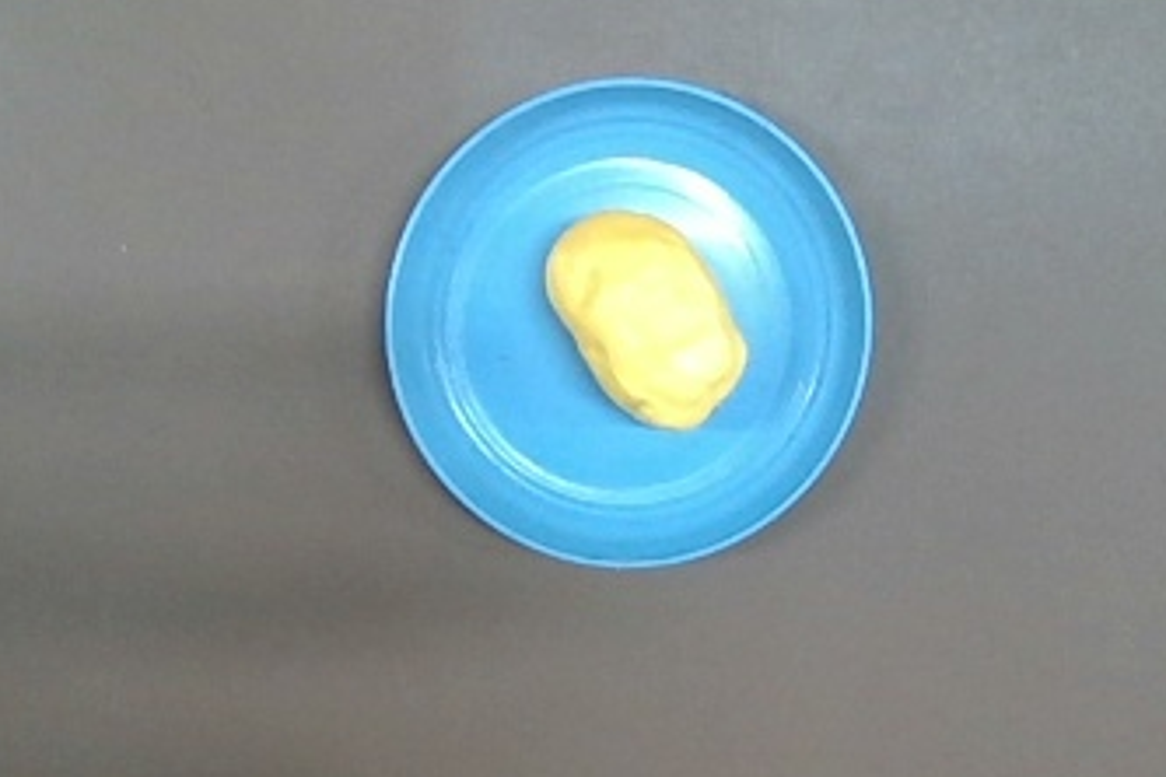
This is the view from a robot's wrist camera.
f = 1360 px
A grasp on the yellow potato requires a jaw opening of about 5.8 centimeters.
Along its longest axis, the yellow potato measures 8.8 centimeters.
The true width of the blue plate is 19.7 centimeters.
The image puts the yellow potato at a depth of 51.6 centimeters.
